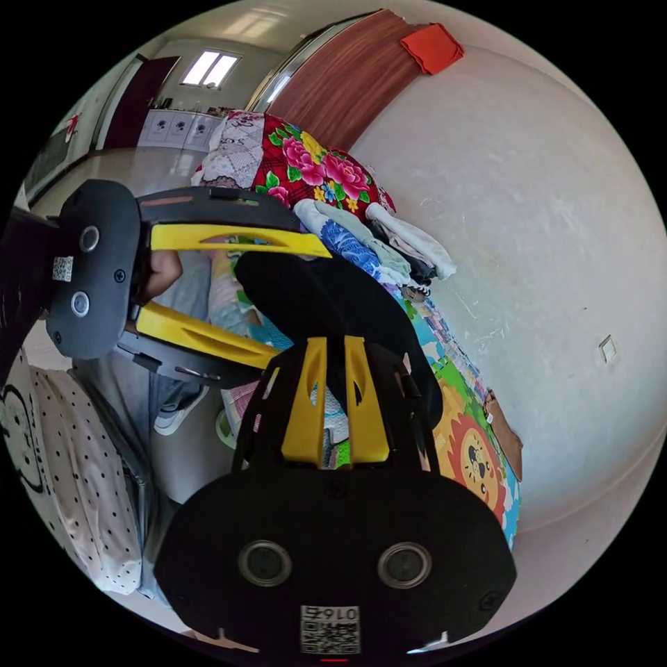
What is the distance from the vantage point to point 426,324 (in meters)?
0.839

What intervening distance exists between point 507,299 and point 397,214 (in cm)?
88.3

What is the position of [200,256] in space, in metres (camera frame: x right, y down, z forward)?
(-0.348, -0.211, 0.409)

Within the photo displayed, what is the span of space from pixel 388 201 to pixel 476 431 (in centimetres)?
131.0

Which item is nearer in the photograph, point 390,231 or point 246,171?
point 246,171

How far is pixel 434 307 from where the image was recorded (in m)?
1.107

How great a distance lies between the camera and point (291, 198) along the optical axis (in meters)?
0.623

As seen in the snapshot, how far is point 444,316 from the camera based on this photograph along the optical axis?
1081 millimetres

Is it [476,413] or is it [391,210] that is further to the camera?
[391,210]

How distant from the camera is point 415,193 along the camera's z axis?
3.384 ft

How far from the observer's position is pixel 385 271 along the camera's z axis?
56.8cm

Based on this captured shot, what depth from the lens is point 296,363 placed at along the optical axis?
0.303ft

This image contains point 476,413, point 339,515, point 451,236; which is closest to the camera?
point 339,515

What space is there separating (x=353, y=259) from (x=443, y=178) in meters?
1.096

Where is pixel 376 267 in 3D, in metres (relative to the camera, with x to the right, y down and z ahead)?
(0.117, -0.198, 0.520)

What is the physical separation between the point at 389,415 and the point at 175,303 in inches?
19.20

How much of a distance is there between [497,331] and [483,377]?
0.282m

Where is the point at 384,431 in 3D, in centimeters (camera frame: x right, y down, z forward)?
(1.8, 3.4, 6.6)

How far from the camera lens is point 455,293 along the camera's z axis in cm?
101.2

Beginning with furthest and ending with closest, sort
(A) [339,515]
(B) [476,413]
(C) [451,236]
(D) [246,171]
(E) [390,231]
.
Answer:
(C) [451,236] → (E) [390,231] → (B) [476,413] → (D) [246,171] → (A) [339,515]

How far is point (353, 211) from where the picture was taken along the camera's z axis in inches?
34.34

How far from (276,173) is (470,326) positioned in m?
1.215
